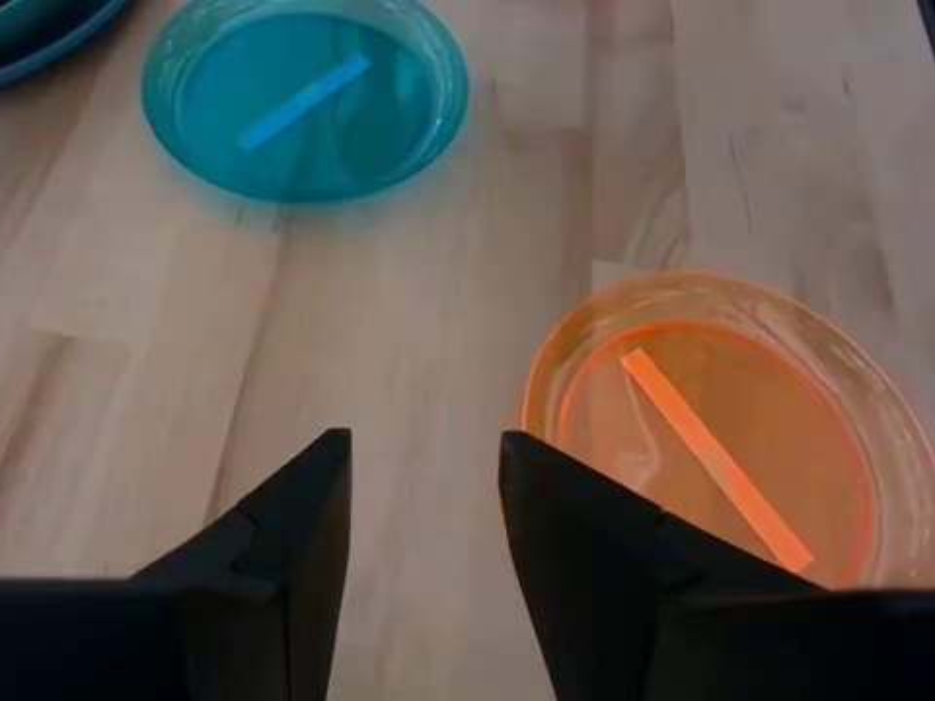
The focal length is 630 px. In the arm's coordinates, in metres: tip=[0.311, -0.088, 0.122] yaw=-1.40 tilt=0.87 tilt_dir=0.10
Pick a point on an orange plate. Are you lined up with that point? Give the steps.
Orange plate: pixel (725, 429)
Spot straight below the gripper: (380, 588)
Error right in the picture ≈ 0.137 m
Error up in the picture ≈ 0.060 m
Picture right, in the arm's axes = (cos(yaw), sin(yaw)) = (cos(-1.40), sin(-1.40)) = (0.170, -0.985)
Picture up, in the arm's axes = (-sin(yaw), cos(yaw)) = (0.985, 0.170)
Move = error right × picture right + error up × picture up = 0.137 × (0.170, -0.985) + 0.060 × (0.985, 0.170) = (0.082, -0.125) m
Target = tip + move = (0.311, -0.088) + (0.082, -0.125) = (0.393, -0.213) m
Length of the move = √(0.082² + (-0.125)²) = 0.149 m
Lined up (within 0.02 m)? 0.149 ≥ 0.02, so no
